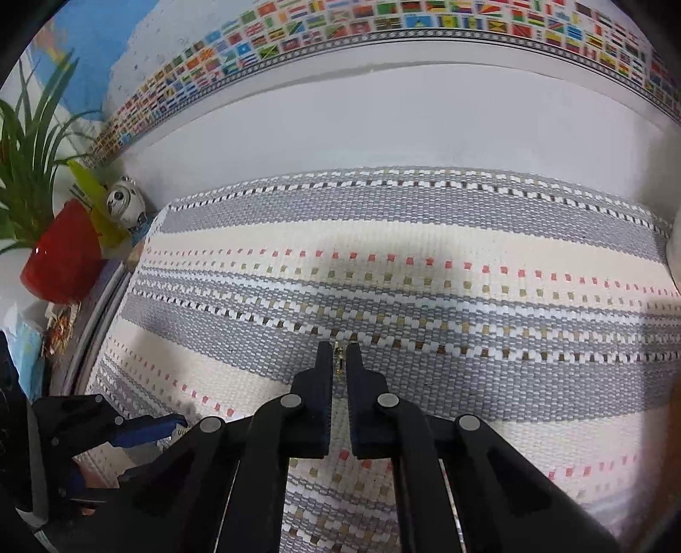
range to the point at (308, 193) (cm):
22.7
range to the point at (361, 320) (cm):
16.1
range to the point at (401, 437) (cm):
6.2
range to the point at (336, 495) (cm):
10.3
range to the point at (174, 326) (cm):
20.2
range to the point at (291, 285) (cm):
18.6
